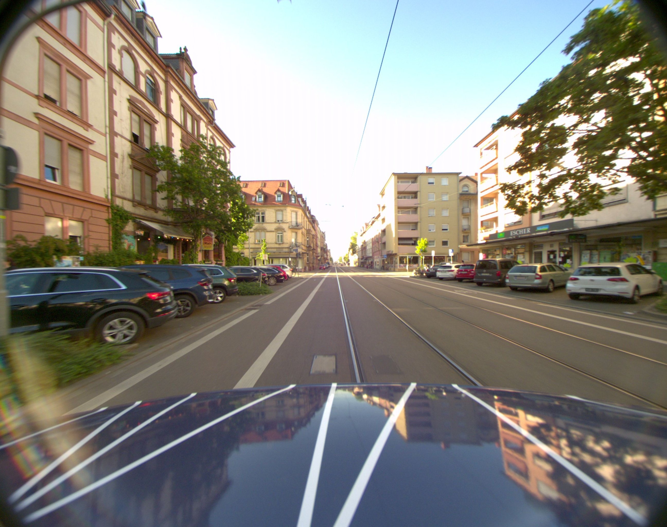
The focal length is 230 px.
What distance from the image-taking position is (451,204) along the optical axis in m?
41.9

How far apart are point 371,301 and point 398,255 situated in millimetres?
34223

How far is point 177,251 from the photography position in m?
18.0

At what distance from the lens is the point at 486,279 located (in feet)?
48.7

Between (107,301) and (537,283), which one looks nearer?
(107,301)

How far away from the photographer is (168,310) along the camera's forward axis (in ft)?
18.1

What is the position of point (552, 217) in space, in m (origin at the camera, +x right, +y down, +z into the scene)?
(17.76, -3.97, 19.09)

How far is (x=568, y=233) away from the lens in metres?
15.5

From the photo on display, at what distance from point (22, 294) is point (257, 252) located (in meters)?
39.3

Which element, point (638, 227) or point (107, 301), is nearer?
point (107, 301)

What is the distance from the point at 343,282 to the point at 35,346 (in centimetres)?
1802

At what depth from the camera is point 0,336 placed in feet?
11.2

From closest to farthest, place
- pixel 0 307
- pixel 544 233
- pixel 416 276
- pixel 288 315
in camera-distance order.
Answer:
pixel 0 307 < pixel 288 315 < pixel 544 233 < pixel 416 276

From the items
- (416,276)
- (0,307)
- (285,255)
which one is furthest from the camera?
(285,255)

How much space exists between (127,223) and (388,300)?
15581mm

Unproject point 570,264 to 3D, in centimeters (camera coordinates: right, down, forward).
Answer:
(1763, -15, 1754)

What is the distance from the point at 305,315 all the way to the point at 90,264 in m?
10.5

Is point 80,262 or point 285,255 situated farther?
point 285,255

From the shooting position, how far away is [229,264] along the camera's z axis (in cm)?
2236

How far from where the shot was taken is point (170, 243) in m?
17.3

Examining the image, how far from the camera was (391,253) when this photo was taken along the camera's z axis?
4537 cm

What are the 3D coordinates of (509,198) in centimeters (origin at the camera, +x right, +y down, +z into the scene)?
(788, -306, 1059)

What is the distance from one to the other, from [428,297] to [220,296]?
940cm
